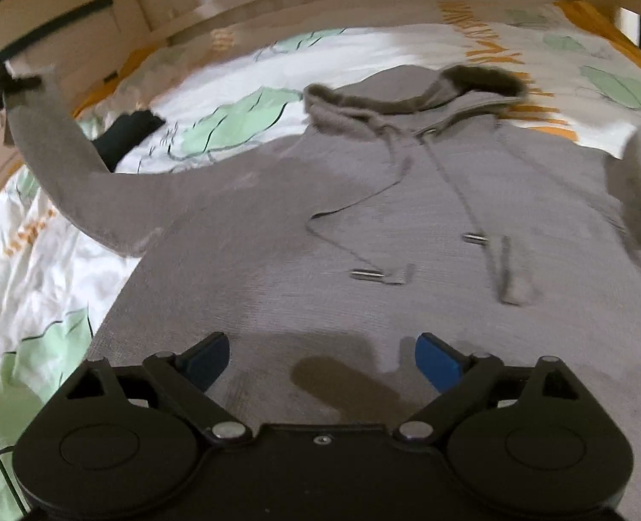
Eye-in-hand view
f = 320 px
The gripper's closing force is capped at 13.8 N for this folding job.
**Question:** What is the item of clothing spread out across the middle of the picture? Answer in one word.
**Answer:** Hoodie

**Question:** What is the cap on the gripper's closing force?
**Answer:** 13.8 N

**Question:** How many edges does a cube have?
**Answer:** A cube has twelve edges.

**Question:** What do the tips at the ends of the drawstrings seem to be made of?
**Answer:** They seem to be made of shiny metal.

**Question:** As seen in the photo, which lies farther from the camera: point (415, 305) or the grey hoodie at pixel (363, 223)? Tell me briefly.
**Answer:** Farther: the grey hoodie at pixel (363, 223)

**Question:** Compute the norm of the vector from point (568, 207) to the grey hoodie at pixel (363, 223). Tell me briefly.
**Answer:** Just about 16.2 centimetres.

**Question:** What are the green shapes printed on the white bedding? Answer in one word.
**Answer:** Leaves

